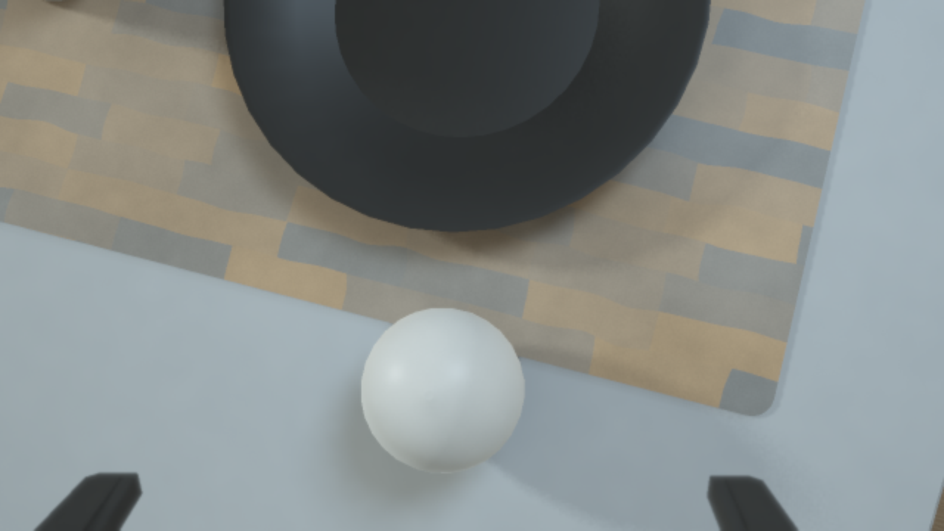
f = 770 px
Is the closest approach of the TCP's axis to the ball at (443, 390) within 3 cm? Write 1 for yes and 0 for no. 0
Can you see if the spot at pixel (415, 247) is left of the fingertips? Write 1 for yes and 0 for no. 1
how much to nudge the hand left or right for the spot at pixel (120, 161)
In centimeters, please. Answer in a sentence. The TCP must translate sideways to align with the spot at pixel (120, 161), by 16.9 cm left.
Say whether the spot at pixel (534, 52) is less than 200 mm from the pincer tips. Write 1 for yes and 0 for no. 0
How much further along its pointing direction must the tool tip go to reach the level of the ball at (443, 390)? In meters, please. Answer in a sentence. The axial distance from the jaws to the ball at (443, 390) is 0.142 m.
